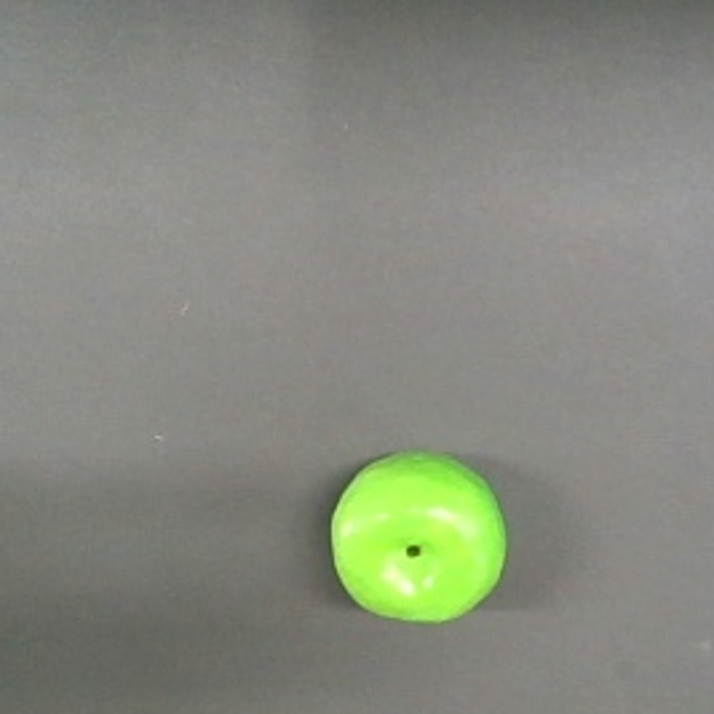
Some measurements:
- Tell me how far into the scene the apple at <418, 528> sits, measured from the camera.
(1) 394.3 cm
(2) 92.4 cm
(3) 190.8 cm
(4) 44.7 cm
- 4
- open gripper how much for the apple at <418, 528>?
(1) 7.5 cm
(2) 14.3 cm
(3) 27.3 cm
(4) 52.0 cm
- 1
